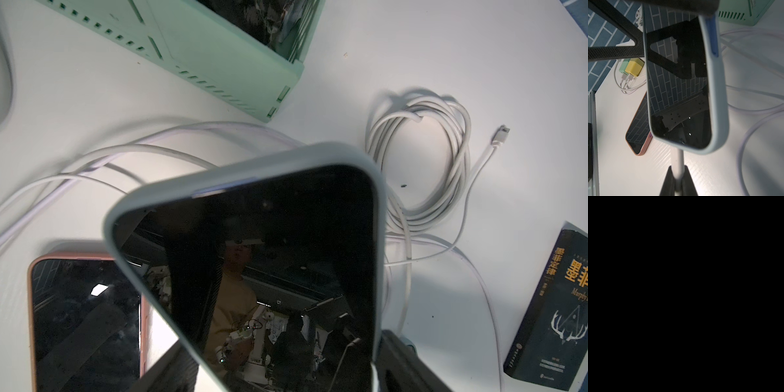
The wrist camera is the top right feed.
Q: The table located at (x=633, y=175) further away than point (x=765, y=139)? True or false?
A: true
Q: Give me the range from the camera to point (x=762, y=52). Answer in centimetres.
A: roughly 16.5 cm
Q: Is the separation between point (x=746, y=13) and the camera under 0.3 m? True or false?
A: true
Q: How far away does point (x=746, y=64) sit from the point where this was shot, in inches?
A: roughly 6.7 in
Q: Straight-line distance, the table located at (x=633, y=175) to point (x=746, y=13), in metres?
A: roughly 0.307 m
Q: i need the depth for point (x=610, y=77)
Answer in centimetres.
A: roughly 44.8 cm
